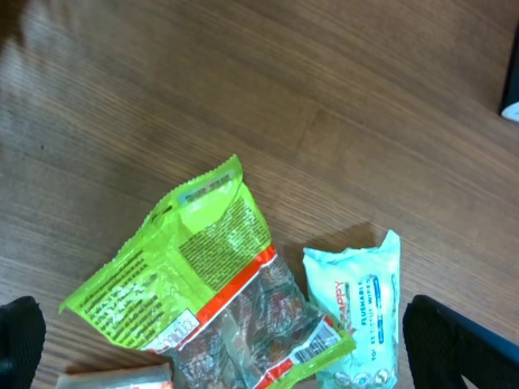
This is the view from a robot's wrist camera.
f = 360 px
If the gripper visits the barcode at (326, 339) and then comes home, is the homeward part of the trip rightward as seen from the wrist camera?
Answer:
no
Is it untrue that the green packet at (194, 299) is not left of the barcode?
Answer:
yes
